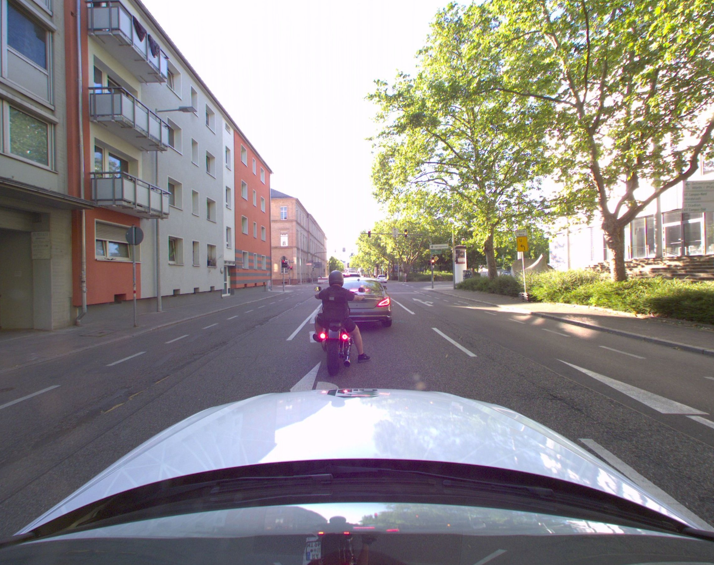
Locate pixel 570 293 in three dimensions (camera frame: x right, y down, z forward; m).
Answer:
(8.58, 0.42, 12.65)

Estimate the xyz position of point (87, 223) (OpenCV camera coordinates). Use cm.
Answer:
(-871, -190, 957)

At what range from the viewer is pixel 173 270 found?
14236mm

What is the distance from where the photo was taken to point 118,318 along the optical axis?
1094 cm

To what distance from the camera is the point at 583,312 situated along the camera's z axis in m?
10.7

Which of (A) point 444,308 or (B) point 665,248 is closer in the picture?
(A) point 444,308

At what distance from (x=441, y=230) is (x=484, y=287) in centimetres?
3193

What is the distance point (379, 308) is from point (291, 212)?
43116mm

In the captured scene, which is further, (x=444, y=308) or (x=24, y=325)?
(x=444, y=308)

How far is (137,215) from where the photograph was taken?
37.7 feet

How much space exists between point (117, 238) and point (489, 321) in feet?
44.5

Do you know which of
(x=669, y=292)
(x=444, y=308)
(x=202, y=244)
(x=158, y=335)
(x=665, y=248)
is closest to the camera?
(x=158, y=335)

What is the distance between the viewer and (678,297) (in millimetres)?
8757

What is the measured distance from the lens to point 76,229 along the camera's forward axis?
9.22 m

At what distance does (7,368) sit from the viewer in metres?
5.55

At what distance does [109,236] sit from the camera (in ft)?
35.6

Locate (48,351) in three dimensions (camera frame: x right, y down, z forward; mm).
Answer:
(-6895, 1503, 6684)

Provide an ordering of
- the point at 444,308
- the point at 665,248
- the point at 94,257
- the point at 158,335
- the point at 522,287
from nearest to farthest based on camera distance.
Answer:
the point at 158,335 → the point at 94,257 → the point at 444,308 → the point at 522,287 → the point at 665,248

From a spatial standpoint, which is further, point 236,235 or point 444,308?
point 236,235

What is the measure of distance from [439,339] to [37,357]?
8.58 meters

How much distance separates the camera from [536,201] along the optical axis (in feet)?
68.2

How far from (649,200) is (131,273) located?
18.8 metres

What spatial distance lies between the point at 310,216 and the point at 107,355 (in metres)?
57.6
